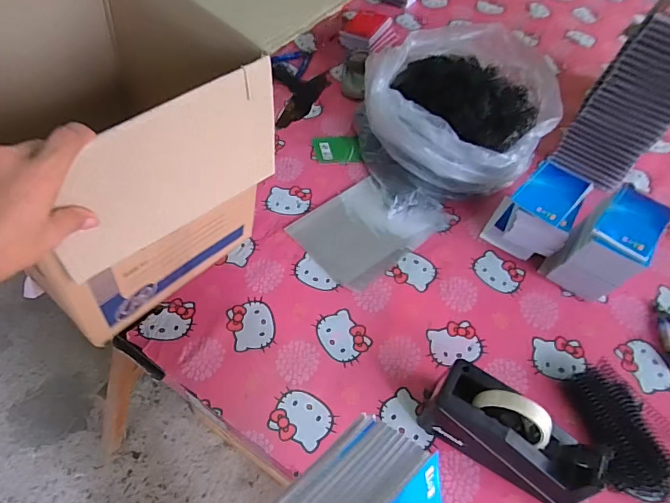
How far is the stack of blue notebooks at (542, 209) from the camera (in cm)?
73.3
